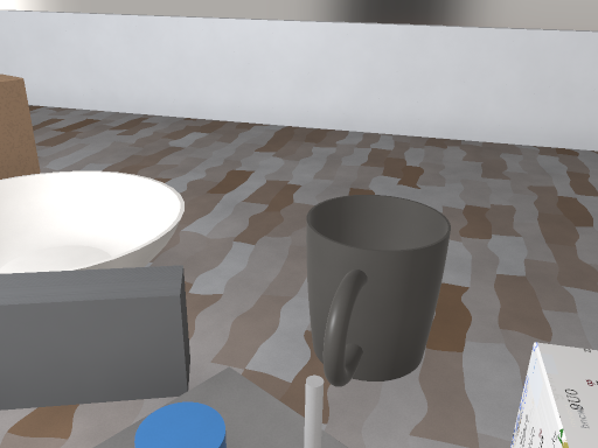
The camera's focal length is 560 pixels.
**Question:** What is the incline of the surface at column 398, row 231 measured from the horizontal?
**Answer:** 88°

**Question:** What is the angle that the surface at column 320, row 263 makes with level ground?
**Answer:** 88°

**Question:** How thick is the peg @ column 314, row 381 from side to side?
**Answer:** 0.6 centimeters

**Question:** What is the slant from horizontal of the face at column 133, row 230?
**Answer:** 38°

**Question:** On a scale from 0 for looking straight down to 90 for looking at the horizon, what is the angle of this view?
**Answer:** 66°

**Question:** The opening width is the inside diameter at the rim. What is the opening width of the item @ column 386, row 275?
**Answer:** 7.3 centimeters

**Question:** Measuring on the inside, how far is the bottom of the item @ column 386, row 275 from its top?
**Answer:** 7.7 centimeters

